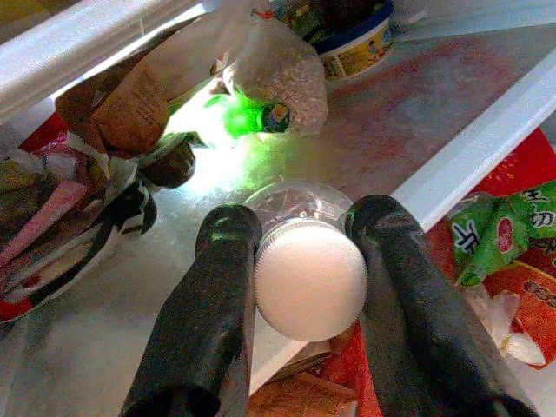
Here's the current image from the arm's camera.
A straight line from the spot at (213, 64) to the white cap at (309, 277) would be 29.6 cm long.
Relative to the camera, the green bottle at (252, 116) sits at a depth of 32.8 cm.
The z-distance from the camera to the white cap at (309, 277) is 8.4 cm.
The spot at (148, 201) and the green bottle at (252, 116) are 12.0 cm apart.
